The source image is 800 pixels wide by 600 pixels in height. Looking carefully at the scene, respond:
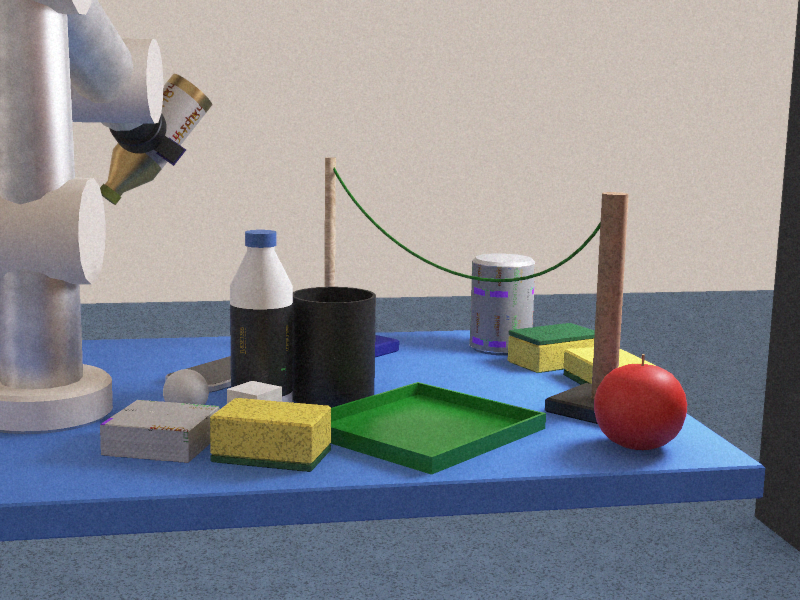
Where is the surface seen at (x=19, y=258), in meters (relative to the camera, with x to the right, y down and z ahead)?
(-0.334, -0.036, 0.992)

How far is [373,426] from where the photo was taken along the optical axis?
103.7cm

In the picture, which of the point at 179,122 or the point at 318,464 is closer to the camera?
the point at 318,464

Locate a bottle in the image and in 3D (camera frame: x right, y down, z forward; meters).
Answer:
(178, 124), at (-0.296, -0.235, 1.511)

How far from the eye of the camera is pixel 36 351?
1.017 meters

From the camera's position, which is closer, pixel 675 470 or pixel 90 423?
pixel 675 470

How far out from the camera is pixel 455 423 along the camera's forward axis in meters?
1.051

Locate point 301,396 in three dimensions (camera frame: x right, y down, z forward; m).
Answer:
(-0.097, 0.095, 1.111)

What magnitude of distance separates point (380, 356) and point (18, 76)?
52.3 cm

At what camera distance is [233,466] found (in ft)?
3.068

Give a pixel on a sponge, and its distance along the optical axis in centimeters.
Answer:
(546, 345), 124.2 centimeters

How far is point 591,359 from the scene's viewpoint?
119.0 cm

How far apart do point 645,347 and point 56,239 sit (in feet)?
13.255

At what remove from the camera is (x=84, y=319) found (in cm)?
512.4

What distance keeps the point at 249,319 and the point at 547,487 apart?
0.324 metres

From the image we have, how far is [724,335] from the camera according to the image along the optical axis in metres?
5.038

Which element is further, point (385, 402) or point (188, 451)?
point (385, 402)

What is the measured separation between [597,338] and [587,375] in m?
0.110

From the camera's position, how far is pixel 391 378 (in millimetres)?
1212
